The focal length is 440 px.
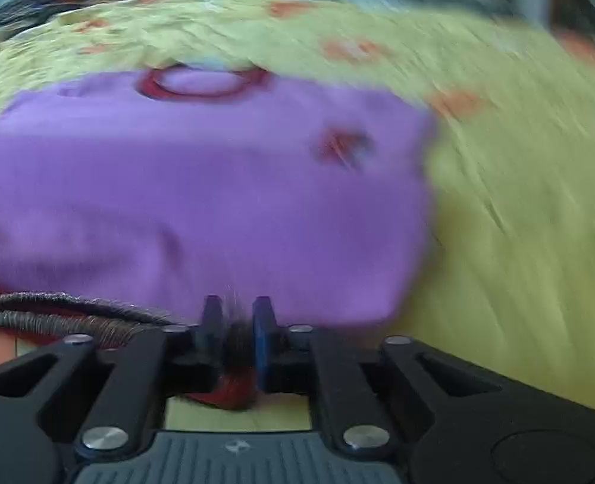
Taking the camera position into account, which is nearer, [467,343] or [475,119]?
[467,343]

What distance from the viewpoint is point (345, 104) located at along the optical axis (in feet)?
1.351

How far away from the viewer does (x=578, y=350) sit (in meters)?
0.199

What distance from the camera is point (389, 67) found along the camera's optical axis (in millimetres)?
520

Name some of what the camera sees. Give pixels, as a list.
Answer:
- hem (231, 311)
- shirt (171, 185)

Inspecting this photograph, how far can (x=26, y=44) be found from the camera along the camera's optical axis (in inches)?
28.53

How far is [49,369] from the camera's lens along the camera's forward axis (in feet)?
0.246

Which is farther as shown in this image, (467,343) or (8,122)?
(8,122)

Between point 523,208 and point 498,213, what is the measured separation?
0.023m

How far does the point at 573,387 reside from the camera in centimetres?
18.4

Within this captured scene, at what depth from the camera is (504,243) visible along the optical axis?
10.47 inches

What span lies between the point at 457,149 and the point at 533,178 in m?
0.072

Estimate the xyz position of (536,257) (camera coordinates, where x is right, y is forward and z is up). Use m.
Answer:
(0.152, 0.254, -0.012)

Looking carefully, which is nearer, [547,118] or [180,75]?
[547,118]

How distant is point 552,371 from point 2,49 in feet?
3.391

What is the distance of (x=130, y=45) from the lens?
0.648 m

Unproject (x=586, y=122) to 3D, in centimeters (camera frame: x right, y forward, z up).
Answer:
(31.3, 39.1, 11.7)

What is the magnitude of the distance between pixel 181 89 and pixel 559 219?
407 millimetres
